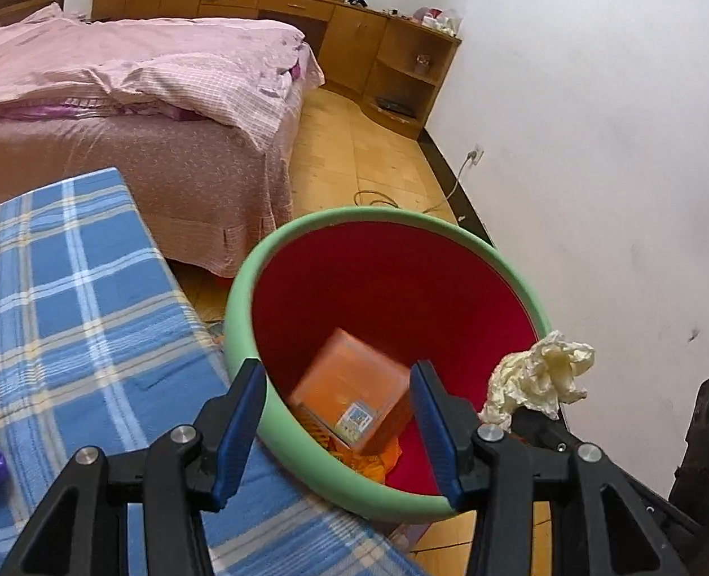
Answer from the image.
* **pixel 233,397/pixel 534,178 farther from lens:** pixel 534,178
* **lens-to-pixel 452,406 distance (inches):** 4
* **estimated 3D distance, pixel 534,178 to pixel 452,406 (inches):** 50
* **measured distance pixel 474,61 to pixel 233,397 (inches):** 82
